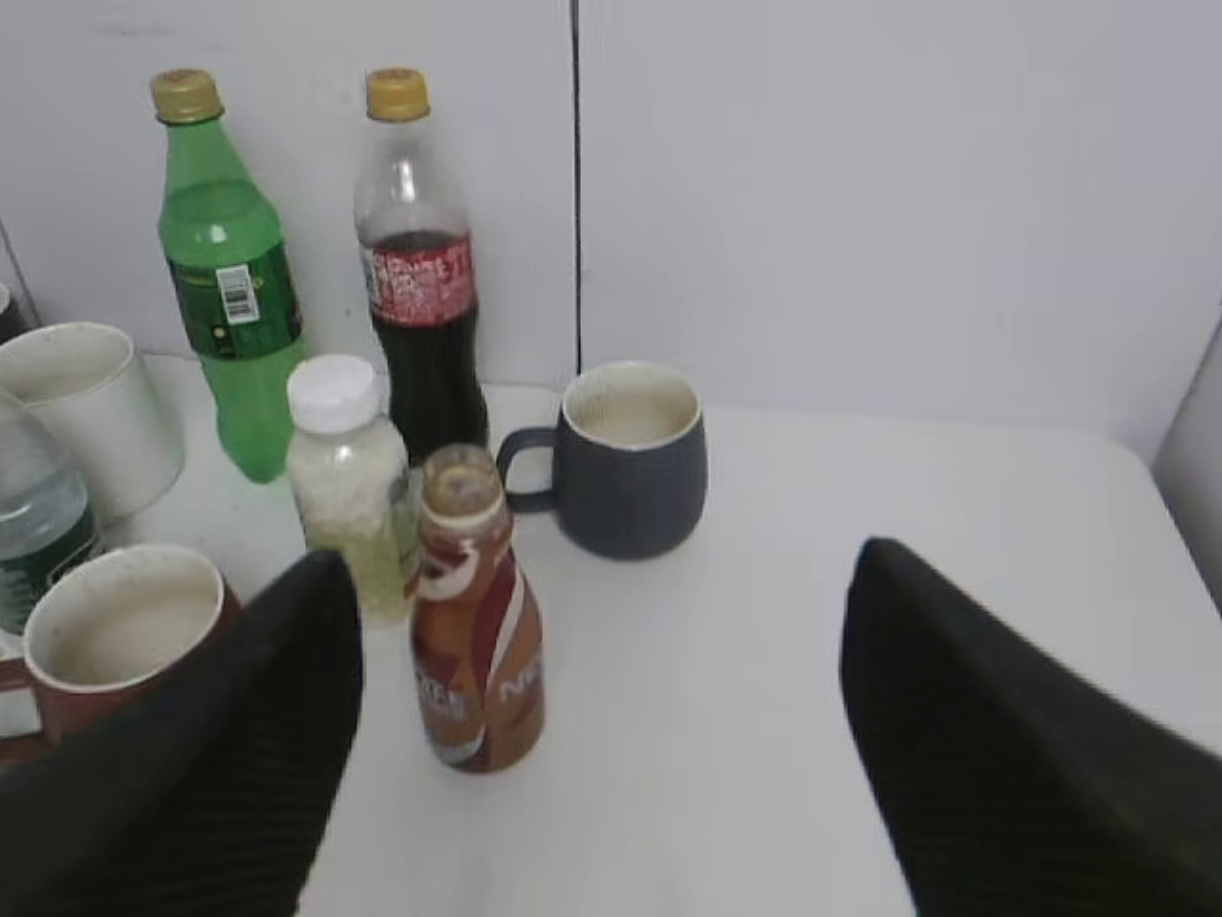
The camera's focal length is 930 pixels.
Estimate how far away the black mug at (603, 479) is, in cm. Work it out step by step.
Actual span ~ 10.5 cm
Opposite edges: (593, 369), (610, 557)
Apparent span = sqrt((610 - 593)**2 + (557 - 369)**2) = 189 px
Distance from the camera = focal length * actual span / apparent span = 930 * 10.5 / 189 = 51.7 cm
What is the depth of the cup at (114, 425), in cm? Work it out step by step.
Actual span ~ 11.7 cm
Opposite edges: (39, 328), (164, 490)
Apparent span = sqrt((164 - 39)**2 + (490 - 328)**2) = 205 px
Distance from the camera = focal length * actual span / apparent span = 930 * 11.7 / 205 = 53.1 cm
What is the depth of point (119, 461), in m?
0.530
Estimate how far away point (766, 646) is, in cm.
47.6
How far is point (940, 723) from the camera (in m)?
0.092
